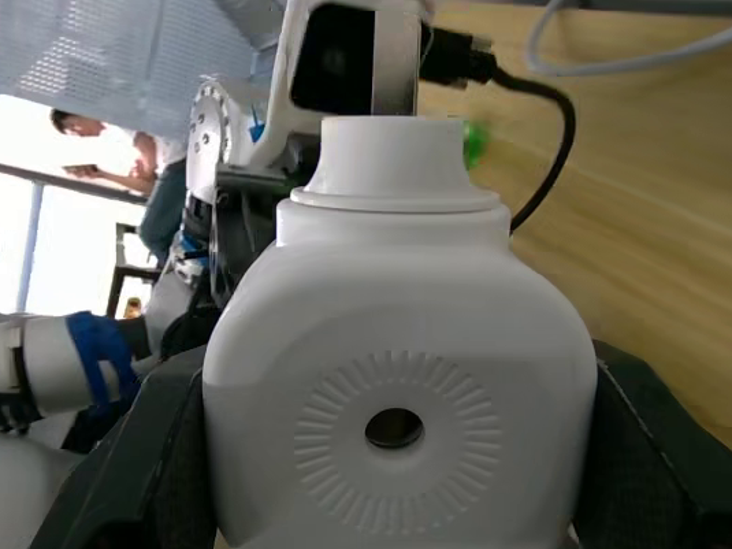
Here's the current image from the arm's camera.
Query: Camera-to-point (350, 397) range?
Result: 7.5 centimeters
Query: From the camera, how far is point (36, 360)?
Result: 31.3 centimeters
Query: Say whether point (249, 129) is located less than 10 centimeters from the camera that shot this. Answer yes or no.
Result: no
